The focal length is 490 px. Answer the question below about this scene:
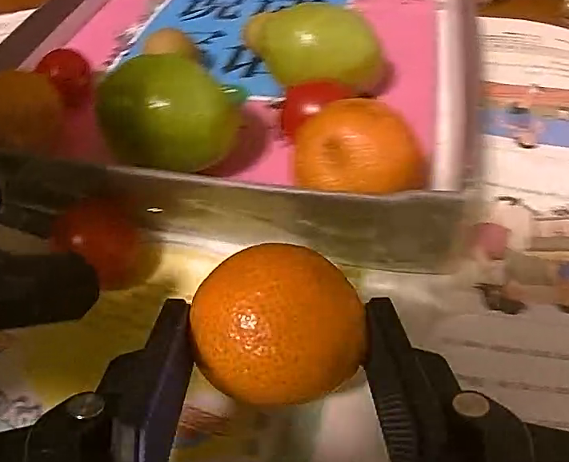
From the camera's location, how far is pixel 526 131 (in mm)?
192

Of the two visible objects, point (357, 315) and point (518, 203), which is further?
point (518, 203)

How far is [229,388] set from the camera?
11.0cm

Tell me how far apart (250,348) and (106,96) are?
0.359 feet

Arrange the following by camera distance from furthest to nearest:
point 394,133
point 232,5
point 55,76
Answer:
point 232,5 → point 55,76 → point 394,133

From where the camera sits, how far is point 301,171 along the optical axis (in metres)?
0.144

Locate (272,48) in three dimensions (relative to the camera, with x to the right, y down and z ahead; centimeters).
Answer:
(-0.5, -7.2, 18.4)

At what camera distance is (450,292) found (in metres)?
0.153

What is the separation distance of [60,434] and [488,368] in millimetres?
118

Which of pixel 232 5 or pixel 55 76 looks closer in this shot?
pixel 55 76

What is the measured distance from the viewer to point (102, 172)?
149 mm

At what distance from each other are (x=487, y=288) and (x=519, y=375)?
0.104 ft

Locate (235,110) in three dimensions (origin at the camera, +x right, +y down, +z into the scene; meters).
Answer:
(-0.017, -0.041, 0.162)

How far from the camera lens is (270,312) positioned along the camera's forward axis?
106 mm

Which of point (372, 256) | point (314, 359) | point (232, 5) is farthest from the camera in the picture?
point (232, 5)

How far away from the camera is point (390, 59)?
21.4 centimetres

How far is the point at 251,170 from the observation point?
7.06 inches

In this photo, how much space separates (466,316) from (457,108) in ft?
0.265

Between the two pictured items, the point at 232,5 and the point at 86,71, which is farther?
the point at 232,5

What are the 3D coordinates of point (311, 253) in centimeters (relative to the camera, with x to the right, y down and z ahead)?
(0.7, 0.6, 12.0)

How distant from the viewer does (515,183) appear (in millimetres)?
176

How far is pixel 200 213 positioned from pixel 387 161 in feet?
0.203

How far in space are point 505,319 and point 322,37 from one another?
0.396 ft
